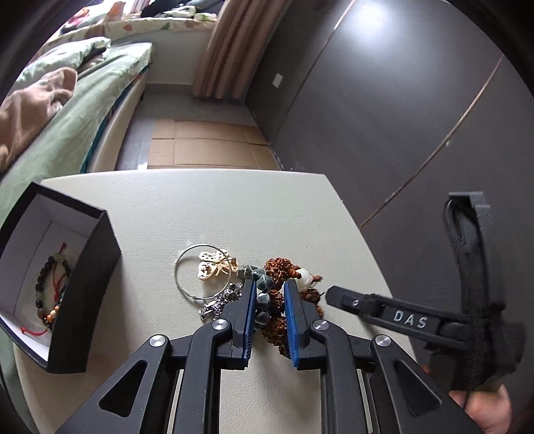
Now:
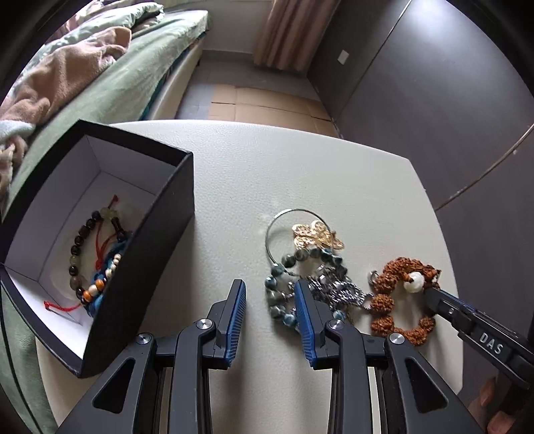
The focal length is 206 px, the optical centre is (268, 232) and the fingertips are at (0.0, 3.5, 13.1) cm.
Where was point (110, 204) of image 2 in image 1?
[61, 250]
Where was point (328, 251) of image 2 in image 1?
[228, 274]
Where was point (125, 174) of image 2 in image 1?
[69, 225]
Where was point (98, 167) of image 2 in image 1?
[49, 218]
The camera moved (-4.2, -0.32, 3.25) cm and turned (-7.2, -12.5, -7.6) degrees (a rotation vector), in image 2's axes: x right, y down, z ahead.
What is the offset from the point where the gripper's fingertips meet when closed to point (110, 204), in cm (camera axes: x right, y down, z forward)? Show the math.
Match in image 1: (61, 250)
Lens distortion: too large to triangulate
Estimated depth: about 11.9 cm
Right of the camera: about -11.7 cm
Down from the camera: about -2.1 cm
Offset = (right, down, depth) - fingertips = (-11.7, -2.1, 11.9) - (0.0, 3.5, 13.1) = (-11.7, -5.6, -1.2) cm
Between the fingers? no
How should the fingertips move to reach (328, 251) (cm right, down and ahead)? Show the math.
Match in image 1: (228, 274)
Lens distortion: small
With the camera's turn undone = (228, 274) rotated by (7.2, 12.5, 7.6) degrees = (270, 244)
Parallax in x = 270 - 328 = -58 px
Pixels from centre = 270 - 268 = 2 px
Depth = (focal length * move right - pixels from centre * move ahead) / parallax = (206 * (-4.2) - 2 * 3.25) / (-58) = (-865.2 - 6.5) / (-58) = -871.7 / (-58) = 15.0 cm
Right of the camera = (x - centre x) * depth / focal length = (328 - 268) * 15.0 / 206 = 4.4 cm
Down from the camera = (y - centre y) * depth / focal length = (251 - 232) * 15.0 / 206 = 1.4 cm
Offset = (right, down, depth) - fingertips = (4.4, 1.4, 15.0) - (0.0, 3.5, 13.1) = (4.4, -2.1, 1.9) cm
Between the fingers? no
